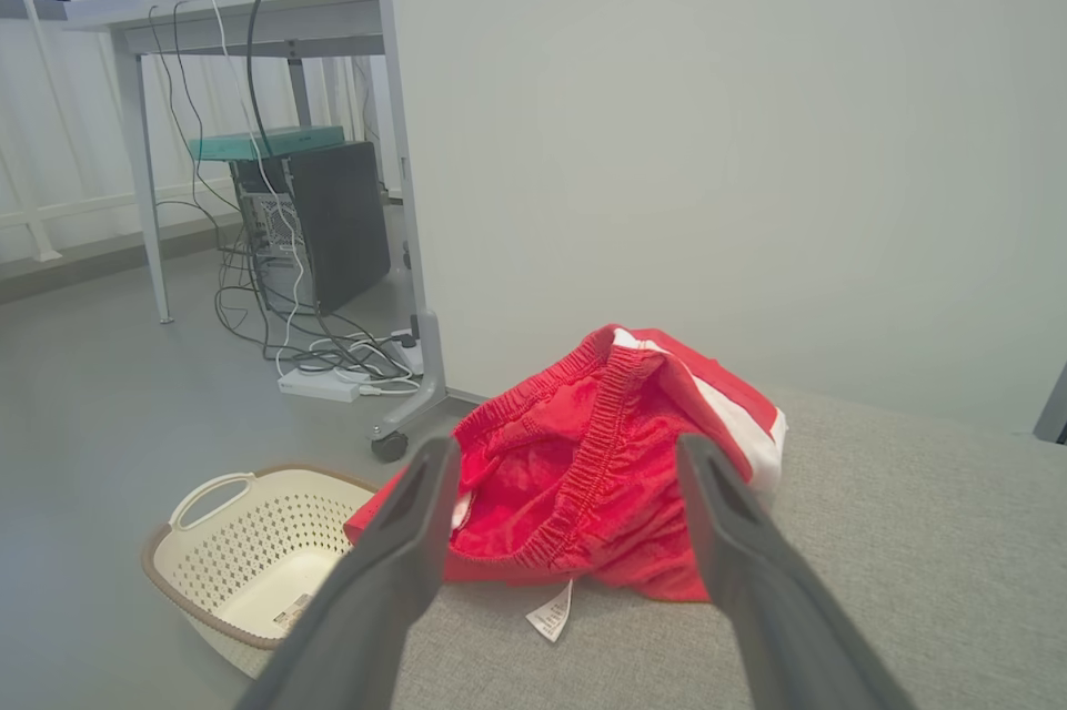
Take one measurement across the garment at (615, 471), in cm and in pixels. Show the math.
Actual size ~ 13.1 cm
Edge pixels: (605, 583), (628, 329)
Size in the image = sqrt((628 - 605)**2 + (583 - 329)**2) = 255 px
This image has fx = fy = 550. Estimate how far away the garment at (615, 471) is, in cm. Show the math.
Depth = focal length * actual size / size in the image = 550 * 13.1 / 255 = 28.3 cm
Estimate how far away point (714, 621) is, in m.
0.268
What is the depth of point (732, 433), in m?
0.282
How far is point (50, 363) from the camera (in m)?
1.267
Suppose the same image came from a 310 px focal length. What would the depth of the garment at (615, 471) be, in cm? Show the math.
Depth = focal length * actual size / size in the image = 310 * 13.1 / 255 = 15.9 cm
